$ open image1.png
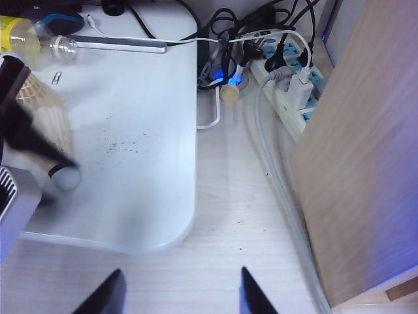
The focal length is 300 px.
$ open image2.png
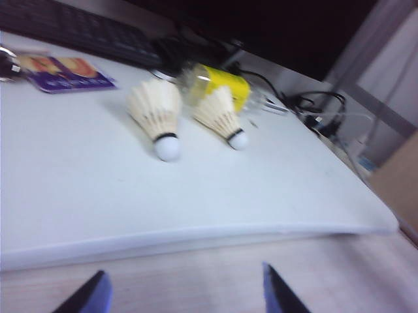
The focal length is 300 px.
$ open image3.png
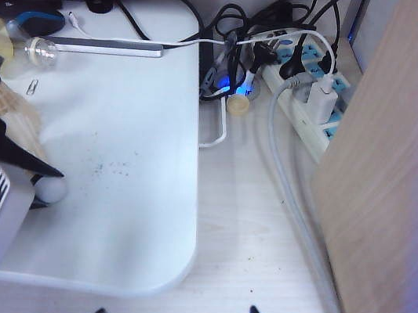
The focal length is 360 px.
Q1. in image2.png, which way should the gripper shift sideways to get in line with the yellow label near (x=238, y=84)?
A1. Right.

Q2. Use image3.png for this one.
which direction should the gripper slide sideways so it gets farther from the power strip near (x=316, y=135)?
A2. Left.

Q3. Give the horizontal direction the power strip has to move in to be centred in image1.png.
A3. Left.

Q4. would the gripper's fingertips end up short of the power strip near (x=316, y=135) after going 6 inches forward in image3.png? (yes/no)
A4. Yes.

